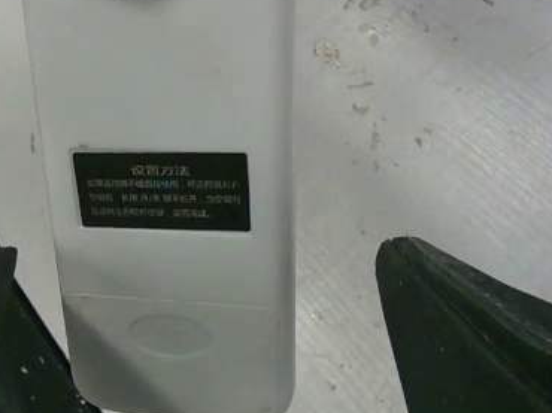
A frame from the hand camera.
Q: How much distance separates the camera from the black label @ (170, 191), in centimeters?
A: 13.2 cm from the camera.
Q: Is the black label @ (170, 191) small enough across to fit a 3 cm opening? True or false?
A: True.
